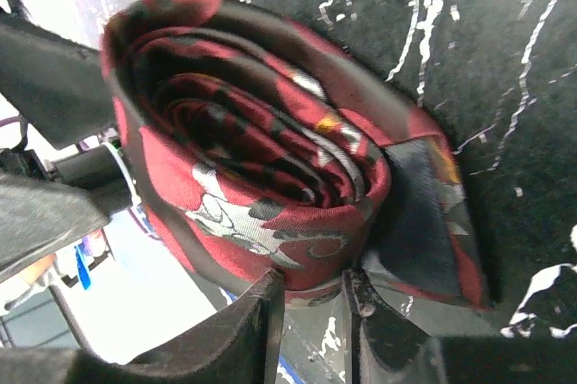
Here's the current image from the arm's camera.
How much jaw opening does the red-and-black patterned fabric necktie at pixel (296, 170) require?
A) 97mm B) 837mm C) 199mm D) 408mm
A)
